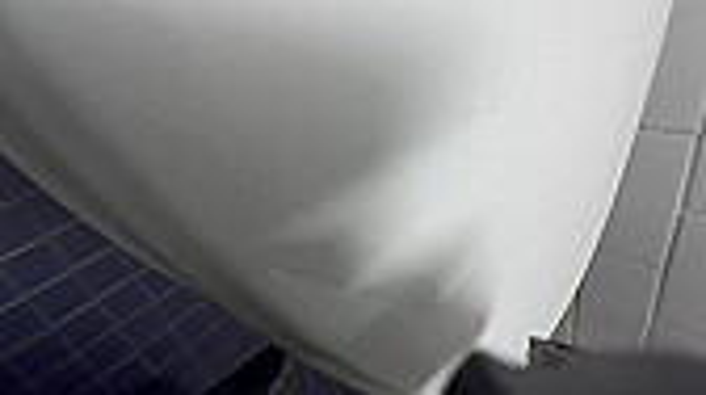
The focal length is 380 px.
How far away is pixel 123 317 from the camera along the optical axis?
49.4 centimetres

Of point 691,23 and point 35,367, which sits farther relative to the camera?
point 35,367

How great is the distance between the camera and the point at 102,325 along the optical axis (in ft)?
1.57

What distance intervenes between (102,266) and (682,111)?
0.63 meters

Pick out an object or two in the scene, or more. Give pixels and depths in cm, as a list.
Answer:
- dark blue small-tiled floor [86,296]: 45.9 cm

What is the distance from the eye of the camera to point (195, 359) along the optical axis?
580 millimetres

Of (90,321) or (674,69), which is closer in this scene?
(674,69)

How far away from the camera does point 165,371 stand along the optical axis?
551 mm

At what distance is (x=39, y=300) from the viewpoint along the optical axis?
1.406 ft

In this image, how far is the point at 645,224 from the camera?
383mm

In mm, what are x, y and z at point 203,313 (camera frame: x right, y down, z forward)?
(-220, 161, 574)

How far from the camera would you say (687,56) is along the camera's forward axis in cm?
30.2

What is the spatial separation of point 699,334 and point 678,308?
0.03 metres

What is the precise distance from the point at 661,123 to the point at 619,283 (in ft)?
0.63

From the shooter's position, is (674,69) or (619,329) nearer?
(674,69)

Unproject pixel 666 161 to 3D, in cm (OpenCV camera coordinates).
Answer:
(29.4, -4.3, 34.5)

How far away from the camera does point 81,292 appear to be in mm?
455

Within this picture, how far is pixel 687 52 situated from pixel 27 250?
0.66 m
